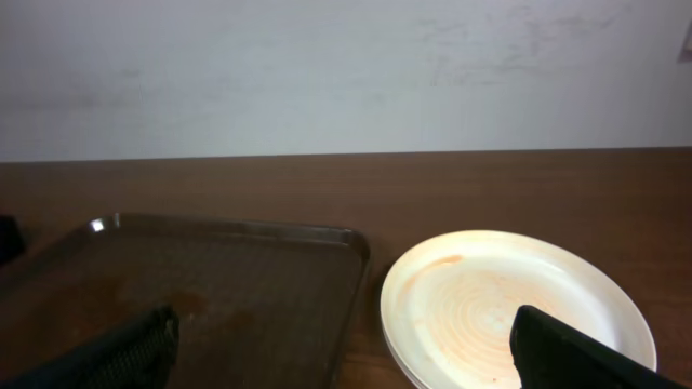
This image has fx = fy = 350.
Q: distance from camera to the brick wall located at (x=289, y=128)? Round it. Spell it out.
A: not visible
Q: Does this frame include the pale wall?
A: yes
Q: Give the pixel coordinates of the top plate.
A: (x=470, y=307)
